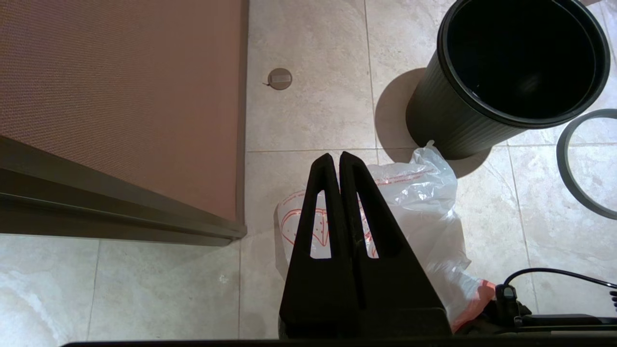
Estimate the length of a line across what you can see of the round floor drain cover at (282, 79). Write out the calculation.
Physical size ≈ 5.6 cm
Endpoints: (268, 79), (291, 79)
Size in pixels = 291 − 268 = 23 px
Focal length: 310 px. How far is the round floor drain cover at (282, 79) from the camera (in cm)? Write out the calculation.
Depth = focal length × physical size / size in pixels = 310 × 5.6 / 23 = 75.5 cm
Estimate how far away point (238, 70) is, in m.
0.669
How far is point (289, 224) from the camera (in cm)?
55.2
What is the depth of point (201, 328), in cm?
60.6
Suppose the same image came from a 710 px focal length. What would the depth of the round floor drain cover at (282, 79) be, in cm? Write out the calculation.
Depth = focal length × physical size / size in pixels = 710 × 5.6 / 23 = 172.9 cm
